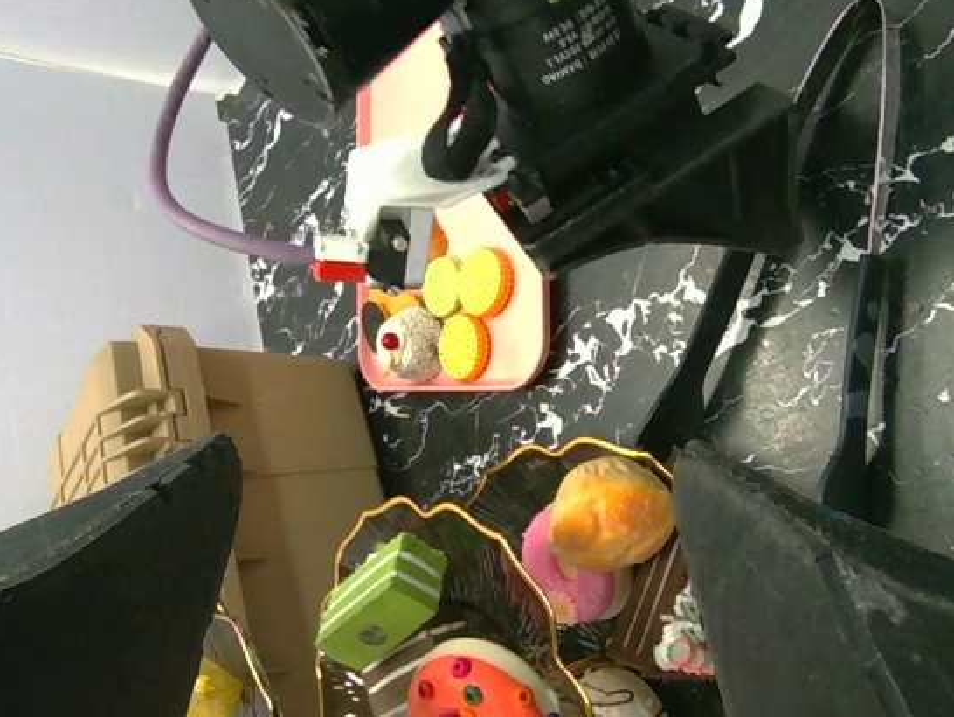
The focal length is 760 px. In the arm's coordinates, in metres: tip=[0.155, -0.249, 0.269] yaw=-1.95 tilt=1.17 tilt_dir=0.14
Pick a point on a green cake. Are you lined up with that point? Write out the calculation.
Green cake: pixel (380, 607)
Spot straight below the gripper: (930, 422)
Error right in the image ≈ -0.171 m
Error up in the image ≈ -0.083 m
Image right, in the arm's axes = (cos(yaw), sin(yaw)) = (cos(-1.95), sin(-1.95)) = (-0.370, -0.929)
Image up, in the arm's axes = (-sin(yaw), cos(yaw)) = (0.929, -0.370)
Move = error right × image right + error up × image up = -0.171 × (-0.370, -0.929) + (-0.083) × (0.929, -0.370) = (-0.014, 0.190) m
Goal = tip + move = (0.155, -0.249) + (-0.014, 0.190) = (0.141, -0.059) m
Length of the move = √((-0.014)² + 0.190²) = 0.191 m
Lined up (within 0.02 m)? 0.191 ≥ 0.02, so no
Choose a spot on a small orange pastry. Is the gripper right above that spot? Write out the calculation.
Small orange pastry: pixel (462, 336)
Spot straight below the gripper: (930, 422)
Error right in the image ≈ -0.295 m
Error up in the image ≈ 0.054 m
Image right, in the arm's axes = (cos(yaw), sin(yaw)) = (cos(-1.95), sin(-1.95)) = (-0.370, -0.929)
Image up, in the arm's axes = (-sin(yaw), cos(yaw)) = (0.929, -0.370)
Move = error right × image right + error up × image up = -0.295 × (-0.370, -0.929) + 0.054 × (0.929, -0.370) = (0.159, 0.254) m
Goal = tip + move = (0.155, -0.249) + (0.159, 0.254) = (0.314, 0.005) m
Length of the move = √(0.159² + 0.254²) = 0.300 m
Lined up (within 0.02 m)? 0.300 ≥ 0.02, so no
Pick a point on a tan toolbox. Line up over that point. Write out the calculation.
Tan toolbox: pixel (168, 389)
Spot straight below the gripper: (930, 422)
Error right in the image ≈ -0.417 m
Error up in the image ≈ 0.017 m
Image right, in the arm's axes = (cos(yaw), sin(yaw)) = (cos(-1.95), sin(-1.95)) = (-0.370, -0.929)
Image up, in the arm's axes = (-sin(yaw), cos(yaw)) = (0.929, -0.370)
Move = error right × image right + error up × image up = -0.417 × (-0.370, -0.929) + 0.017 × (0.929, -0.370) = (0.170, 0.381) m
Goal = tip + move = (0.155, -0.249) + (0.170, 0.381) = (0.325, 0.132) m
Length of the move = √(0.170² + 0.381²) = 0.417 m
Lined up before moving (within 0.02 m)? 0.417 ≥ 0.02, so no
